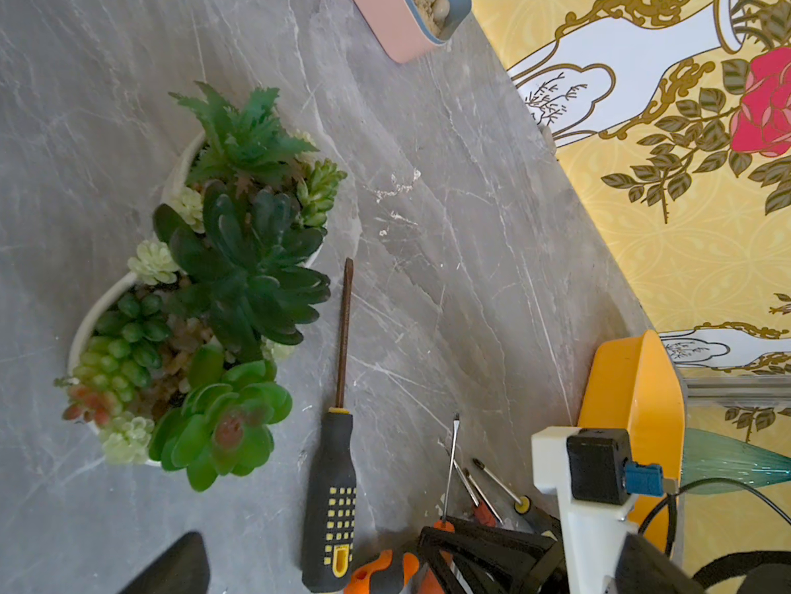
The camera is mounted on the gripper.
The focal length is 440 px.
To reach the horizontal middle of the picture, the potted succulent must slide right.
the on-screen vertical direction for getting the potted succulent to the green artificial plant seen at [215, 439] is down
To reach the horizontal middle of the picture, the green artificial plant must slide right.
